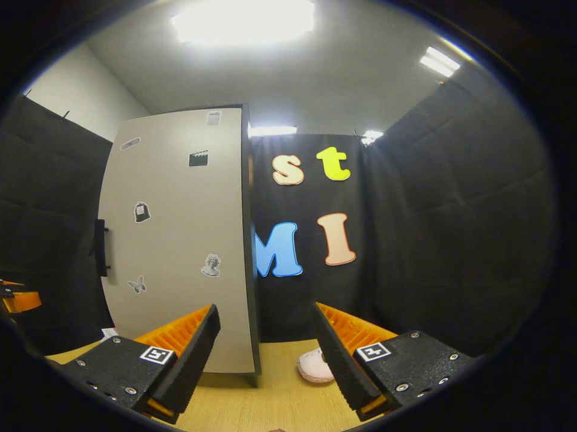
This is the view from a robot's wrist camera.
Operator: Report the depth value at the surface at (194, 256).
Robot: About 35.0 cm from the camera.
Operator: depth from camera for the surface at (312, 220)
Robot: That's 98.1 cm.
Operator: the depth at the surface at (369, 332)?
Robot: The depth is 9.2 cm.
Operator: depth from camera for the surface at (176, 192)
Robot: Depth: 36.5 cm.
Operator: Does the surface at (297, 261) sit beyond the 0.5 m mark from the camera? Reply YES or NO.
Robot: YES.
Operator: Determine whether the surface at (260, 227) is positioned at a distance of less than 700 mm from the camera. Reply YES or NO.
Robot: NO.
